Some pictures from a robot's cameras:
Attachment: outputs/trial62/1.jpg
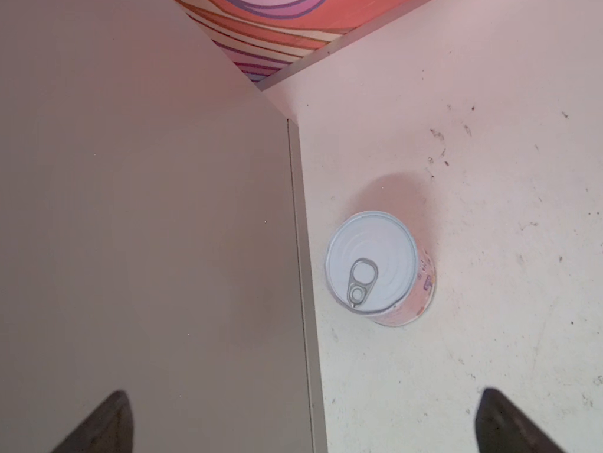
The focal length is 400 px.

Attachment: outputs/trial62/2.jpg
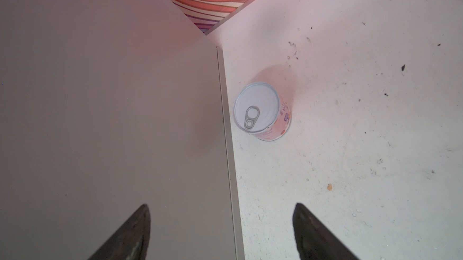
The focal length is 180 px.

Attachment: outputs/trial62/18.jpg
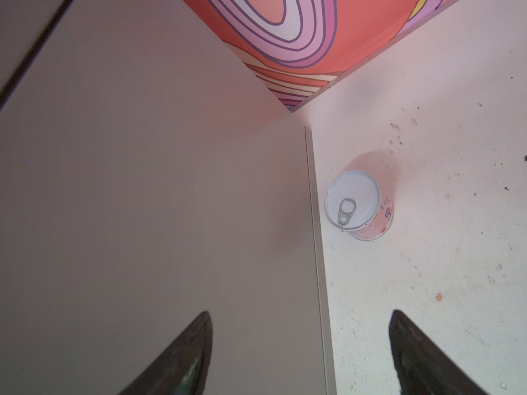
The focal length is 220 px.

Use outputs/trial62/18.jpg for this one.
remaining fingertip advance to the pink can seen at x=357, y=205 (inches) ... 6.9
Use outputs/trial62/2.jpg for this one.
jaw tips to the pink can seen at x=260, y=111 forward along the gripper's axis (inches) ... 6.7
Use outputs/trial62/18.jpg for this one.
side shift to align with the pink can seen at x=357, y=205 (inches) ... right 3.1
